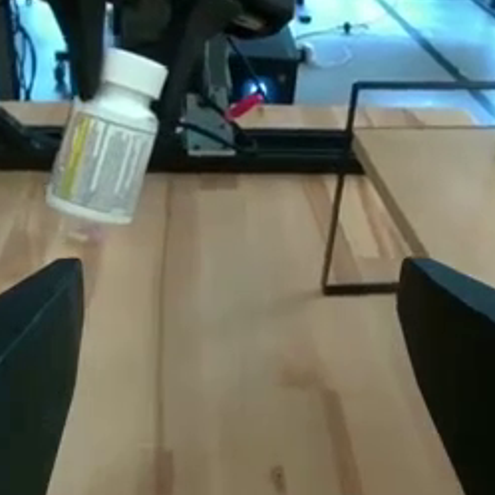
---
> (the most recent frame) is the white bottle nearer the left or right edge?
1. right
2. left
2.
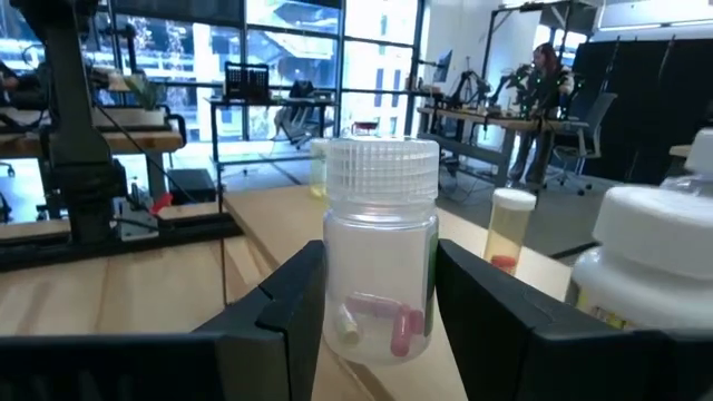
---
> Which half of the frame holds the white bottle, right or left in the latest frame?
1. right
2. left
1.
